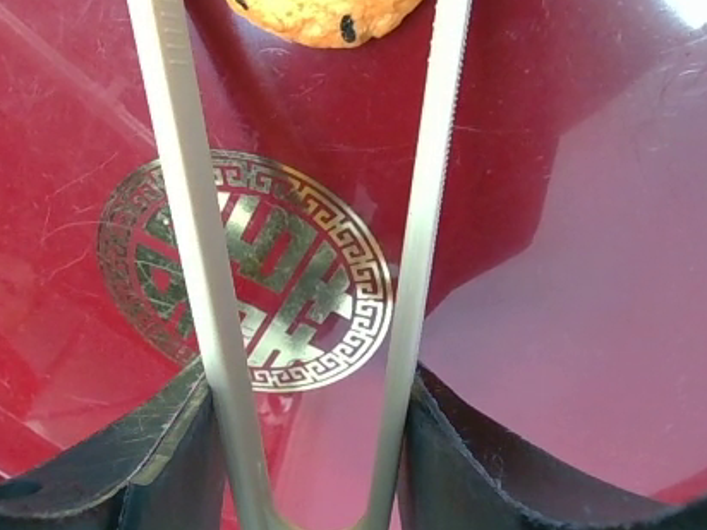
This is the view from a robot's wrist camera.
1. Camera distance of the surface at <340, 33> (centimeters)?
roughly 10.9 cm
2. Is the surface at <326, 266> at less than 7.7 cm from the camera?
no
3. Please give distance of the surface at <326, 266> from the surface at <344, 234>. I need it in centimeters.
roughly 1.0 cm
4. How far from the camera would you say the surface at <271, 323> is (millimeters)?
roughly 161 mm
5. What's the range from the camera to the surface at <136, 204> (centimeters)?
roughly 14.6 cm
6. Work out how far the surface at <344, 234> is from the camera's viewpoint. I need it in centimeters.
roughly 14.2 cm
